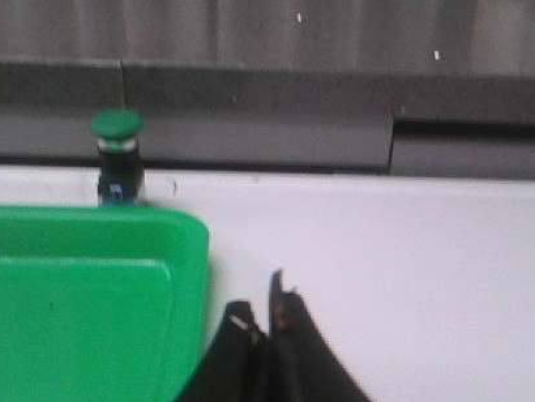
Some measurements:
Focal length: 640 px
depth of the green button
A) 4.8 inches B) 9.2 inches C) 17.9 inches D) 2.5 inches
C)
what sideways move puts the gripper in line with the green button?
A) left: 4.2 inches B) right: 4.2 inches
A)
